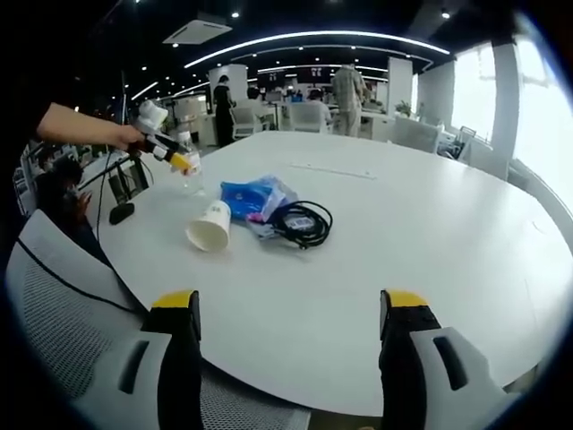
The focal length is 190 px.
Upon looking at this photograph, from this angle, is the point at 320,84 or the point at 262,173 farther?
the point at 320,84

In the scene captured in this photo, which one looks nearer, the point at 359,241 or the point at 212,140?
the point at 359,241

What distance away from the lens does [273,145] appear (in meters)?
0.885

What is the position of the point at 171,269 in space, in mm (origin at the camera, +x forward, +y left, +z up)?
(267, 201, -99)

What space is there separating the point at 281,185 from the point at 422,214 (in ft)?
1.171

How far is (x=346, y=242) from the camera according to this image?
0.316 metres

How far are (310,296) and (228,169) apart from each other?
0.535 m

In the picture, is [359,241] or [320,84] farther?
[320,84]

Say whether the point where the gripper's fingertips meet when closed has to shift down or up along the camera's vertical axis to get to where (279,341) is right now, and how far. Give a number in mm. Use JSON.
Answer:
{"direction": "down", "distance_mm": 95}

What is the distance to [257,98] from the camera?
9.168ft

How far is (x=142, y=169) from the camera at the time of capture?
73.9cm

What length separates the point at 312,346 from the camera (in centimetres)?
17.3

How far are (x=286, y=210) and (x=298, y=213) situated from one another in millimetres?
25

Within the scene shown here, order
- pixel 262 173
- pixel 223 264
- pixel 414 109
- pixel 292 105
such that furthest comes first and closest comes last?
pixel 414 109, pixel 292 105, pixel 262 173, pixel 223 264

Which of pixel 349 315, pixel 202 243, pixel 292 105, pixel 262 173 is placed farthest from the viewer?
pixel 292 105

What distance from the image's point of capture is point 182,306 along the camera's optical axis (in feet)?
0.257

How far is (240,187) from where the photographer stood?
394mm

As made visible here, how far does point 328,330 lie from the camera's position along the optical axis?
0.189 meters

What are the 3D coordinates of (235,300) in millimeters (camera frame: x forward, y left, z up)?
(228, 73, -120)

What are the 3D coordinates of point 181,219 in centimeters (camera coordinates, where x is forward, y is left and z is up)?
(39.1, 25.2, -1.8)

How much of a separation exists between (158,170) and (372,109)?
5275 millimetres

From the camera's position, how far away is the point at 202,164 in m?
0.711

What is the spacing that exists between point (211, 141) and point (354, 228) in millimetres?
4647

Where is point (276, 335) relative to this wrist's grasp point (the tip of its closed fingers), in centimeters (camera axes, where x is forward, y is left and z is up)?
(5.9, 2.7, -9.0)

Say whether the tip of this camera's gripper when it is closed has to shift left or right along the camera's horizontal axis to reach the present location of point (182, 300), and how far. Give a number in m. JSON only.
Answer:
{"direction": "left", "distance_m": 0.070}

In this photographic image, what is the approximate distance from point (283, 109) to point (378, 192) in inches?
158.02

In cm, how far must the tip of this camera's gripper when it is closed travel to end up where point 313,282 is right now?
13.4
